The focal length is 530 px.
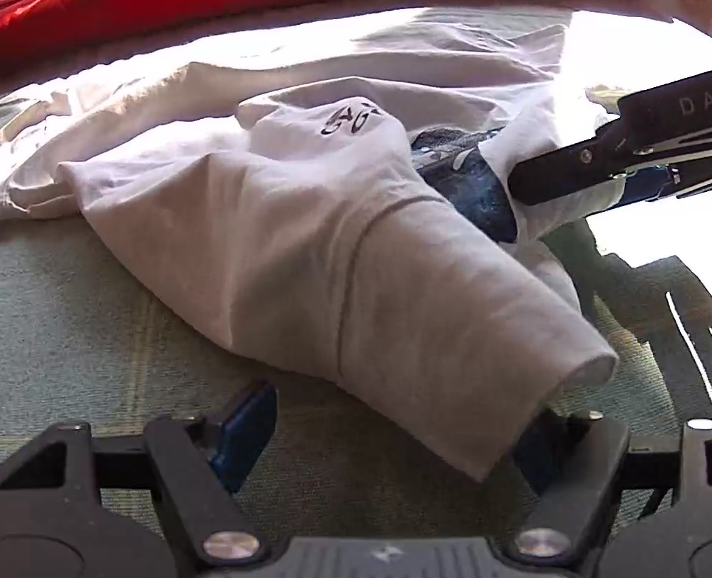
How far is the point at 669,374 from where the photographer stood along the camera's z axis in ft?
0.623

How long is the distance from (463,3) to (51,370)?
2.118ft

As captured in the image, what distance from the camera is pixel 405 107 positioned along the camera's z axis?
0.344 m

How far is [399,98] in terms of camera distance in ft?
1.138

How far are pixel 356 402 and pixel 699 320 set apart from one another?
0.163m

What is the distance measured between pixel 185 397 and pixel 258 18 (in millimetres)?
554

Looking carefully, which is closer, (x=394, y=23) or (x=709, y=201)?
(x=709, y=201)

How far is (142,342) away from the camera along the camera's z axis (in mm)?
215

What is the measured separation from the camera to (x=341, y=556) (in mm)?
59

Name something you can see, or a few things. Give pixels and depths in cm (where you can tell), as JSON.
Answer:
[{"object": "white long-sleeved shirt", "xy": [266, 185]}, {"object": "green checked bedspread", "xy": [3, 355], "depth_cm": 20.9}]

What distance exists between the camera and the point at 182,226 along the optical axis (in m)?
0.215

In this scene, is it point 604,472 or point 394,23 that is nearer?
point 604,472

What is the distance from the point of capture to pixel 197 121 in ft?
1.216

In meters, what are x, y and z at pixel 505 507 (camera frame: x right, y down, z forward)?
(0.048, 0.072, 0.157)

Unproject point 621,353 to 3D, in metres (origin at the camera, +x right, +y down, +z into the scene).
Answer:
(0.110, 0.028, 0.200)

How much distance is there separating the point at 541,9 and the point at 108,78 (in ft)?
1.828

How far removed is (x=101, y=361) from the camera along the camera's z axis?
0.679ft

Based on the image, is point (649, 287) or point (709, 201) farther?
point (709, 201)
